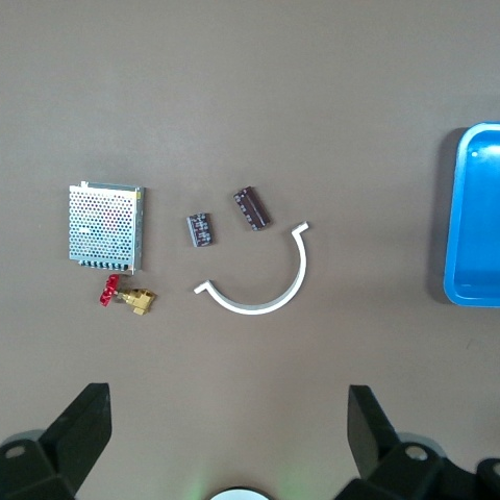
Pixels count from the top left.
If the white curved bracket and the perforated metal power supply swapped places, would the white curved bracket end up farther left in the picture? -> yes
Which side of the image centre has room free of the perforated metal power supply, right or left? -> right
